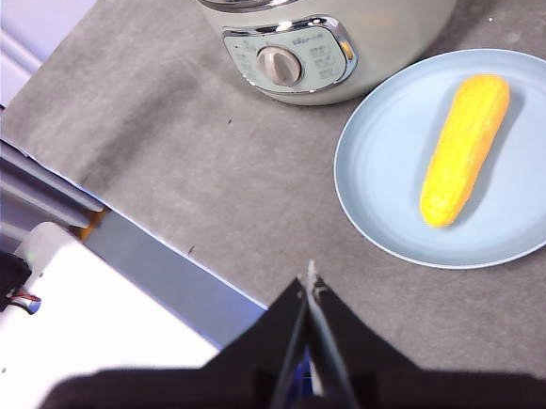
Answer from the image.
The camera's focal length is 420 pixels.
Find the true width of the corn @ (475, 116). Answer in cm. Tell me briefly. Best guess: 3.6 cm.
What depth would a depth sensor at the camera report for the plate @ (538, 180)? Answer in cm. Tell me briefly. Around 31.5 cm.
Range to the corn @ (475, 116)? Answer in cm. Tell me briefly. About 32.0 cm from the camera.
How long is the corn @ (475, 116) in reality? Answer in cm. Tell me briefly. close to 12.9 cm
how far between the corn @ (475, 116) and the plate @ (538, 180)
Answer in cm. Tell me briefly. Somewhere around 6.6 cm.
